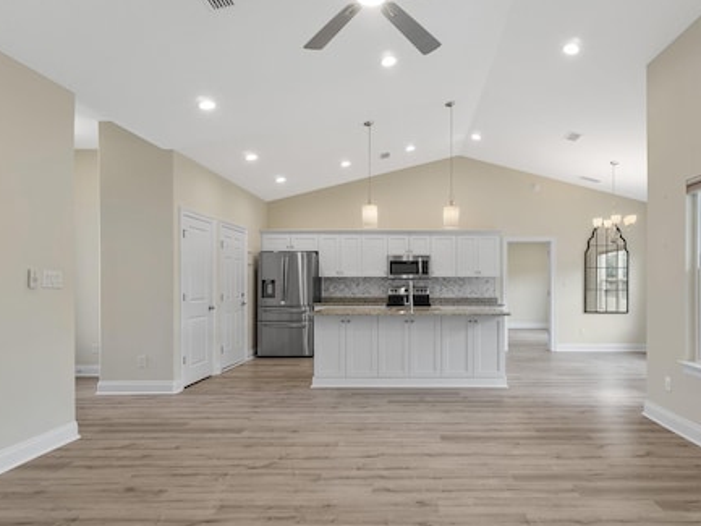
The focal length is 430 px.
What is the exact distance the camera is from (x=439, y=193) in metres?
8.05

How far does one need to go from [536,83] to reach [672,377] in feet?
10.8

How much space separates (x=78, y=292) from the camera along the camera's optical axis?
6235 mm

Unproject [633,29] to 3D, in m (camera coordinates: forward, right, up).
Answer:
(3.27, 2.31, 1.89)

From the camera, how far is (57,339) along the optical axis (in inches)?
143

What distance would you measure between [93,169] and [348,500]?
5578 millimetres

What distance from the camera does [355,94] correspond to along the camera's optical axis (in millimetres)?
4721

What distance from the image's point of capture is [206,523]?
226 centimetres

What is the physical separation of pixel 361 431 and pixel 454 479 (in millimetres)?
1130

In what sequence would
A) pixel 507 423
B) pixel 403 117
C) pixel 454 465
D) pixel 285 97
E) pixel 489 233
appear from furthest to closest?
pixel 489 233 → pixel 403 117 → pixel 285 97 → pixel 507 423 → pixel 454 465

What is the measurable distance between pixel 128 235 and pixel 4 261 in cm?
199

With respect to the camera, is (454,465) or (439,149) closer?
(454,465)

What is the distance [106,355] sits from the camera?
518 centimetres

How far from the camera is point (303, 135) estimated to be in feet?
18.4

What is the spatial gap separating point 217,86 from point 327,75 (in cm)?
97

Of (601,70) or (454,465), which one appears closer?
(454,465)

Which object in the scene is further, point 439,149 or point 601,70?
point 439,149

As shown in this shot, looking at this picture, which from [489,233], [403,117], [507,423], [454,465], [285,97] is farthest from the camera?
[489,233]

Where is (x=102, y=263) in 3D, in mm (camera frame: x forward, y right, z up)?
(5195, -2630, -21)

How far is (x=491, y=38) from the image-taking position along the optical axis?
3.95m

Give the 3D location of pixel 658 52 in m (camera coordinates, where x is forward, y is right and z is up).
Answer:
(3.45, 2.67, 1.83)

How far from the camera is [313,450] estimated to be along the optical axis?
3162 millimetres

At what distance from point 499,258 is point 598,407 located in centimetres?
380
